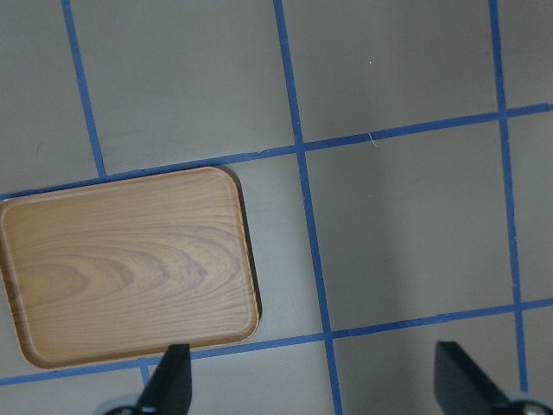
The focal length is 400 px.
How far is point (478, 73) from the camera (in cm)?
46.3
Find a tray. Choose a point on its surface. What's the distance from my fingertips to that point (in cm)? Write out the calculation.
Where the fingertips would meet: at (309, 352), depth ≈ 16.0 cm
Tray: at (130, 268), depth ≈ 49.8 cm
Forward = object depth - fingertip depth = 49.8 - 16.0 = 33.8 cm
Right of the fingertips ≈ -19.9 cm
Down from the fingertips ≈ 1.8 cm
Total distance = √(forward² + right² + down²) = √(33.8² + (-19.9)² + 1.8²) = 39.3 cm
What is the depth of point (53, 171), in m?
0.486
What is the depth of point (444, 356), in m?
0.139
